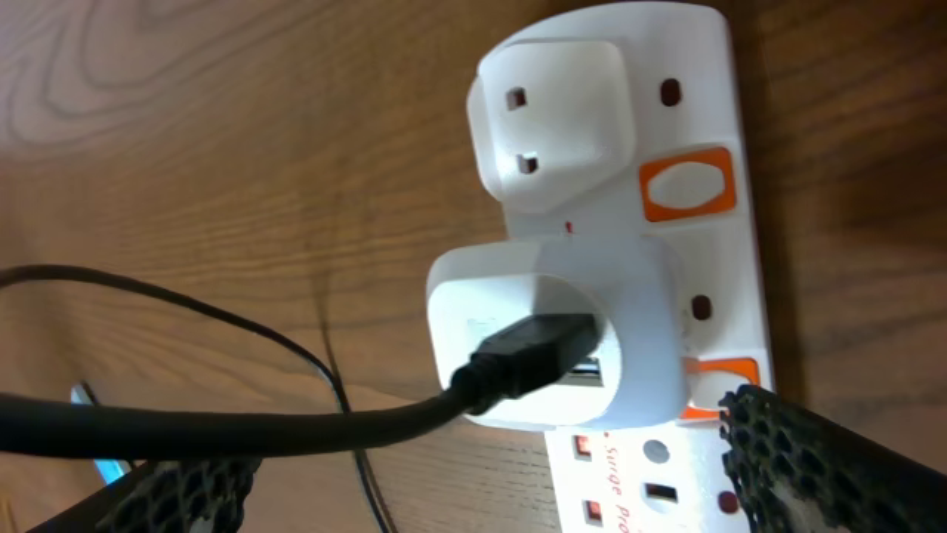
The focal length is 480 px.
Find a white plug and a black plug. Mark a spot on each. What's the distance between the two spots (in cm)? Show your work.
White plug: at (551, 95), depth ≈ 12.9 cm
Black plug: at (524, 357), depth ≈ 8.1 cm
Offset across the image ≈ 6.3 cm
Depth offset = 12.9 − 8.1 = 4.8 cm
Distance = √(offset across the image² + depth offset²) = √(6.3² + 4.8²) = 7.9 cm
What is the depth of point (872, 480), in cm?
6.2
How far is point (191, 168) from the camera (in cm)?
29.2
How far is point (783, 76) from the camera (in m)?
0.123
